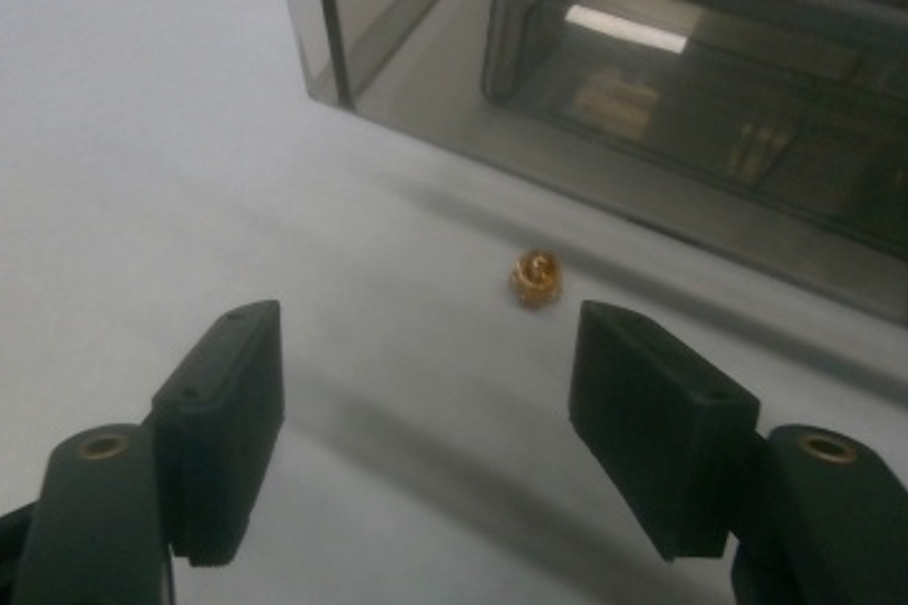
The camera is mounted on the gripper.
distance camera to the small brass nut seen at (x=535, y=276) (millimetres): 139
